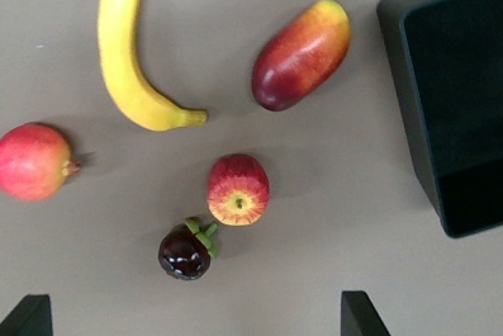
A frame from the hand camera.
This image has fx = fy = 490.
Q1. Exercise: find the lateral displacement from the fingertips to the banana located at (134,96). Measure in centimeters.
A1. Left 8.6 centimeters.

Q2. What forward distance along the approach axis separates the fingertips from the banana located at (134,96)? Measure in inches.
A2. 13.0 inches.

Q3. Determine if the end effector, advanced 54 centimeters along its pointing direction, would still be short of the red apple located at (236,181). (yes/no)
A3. No.

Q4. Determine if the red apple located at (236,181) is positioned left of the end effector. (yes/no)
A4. No.

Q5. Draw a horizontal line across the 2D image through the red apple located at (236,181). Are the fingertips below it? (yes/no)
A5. Yes.

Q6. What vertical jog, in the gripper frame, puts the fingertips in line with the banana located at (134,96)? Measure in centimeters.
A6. Up 5.5 centimeters.

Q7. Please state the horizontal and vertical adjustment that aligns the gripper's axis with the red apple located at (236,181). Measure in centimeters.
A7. Right 1.5 centimeters, down 3.2 centimeters.

